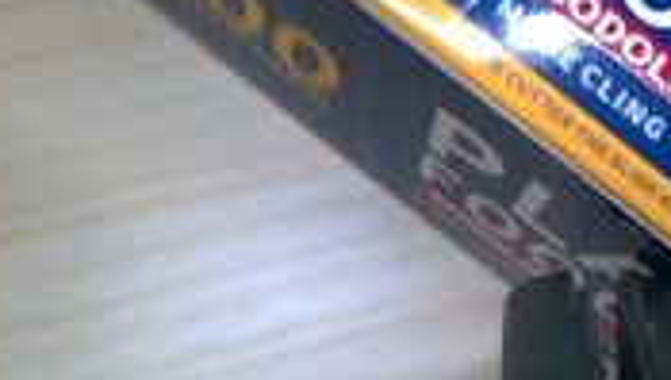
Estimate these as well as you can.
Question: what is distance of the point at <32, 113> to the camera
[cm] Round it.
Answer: About 14 cm.

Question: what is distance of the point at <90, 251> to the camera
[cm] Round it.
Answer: About 14 cm.

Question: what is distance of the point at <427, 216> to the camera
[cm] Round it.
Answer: About 13 cm.

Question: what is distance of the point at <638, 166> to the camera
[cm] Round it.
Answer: About 8 cm.

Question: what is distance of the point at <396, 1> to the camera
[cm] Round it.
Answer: About 8 cm.

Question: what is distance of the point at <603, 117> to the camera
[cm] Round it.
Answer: About 8 cm.

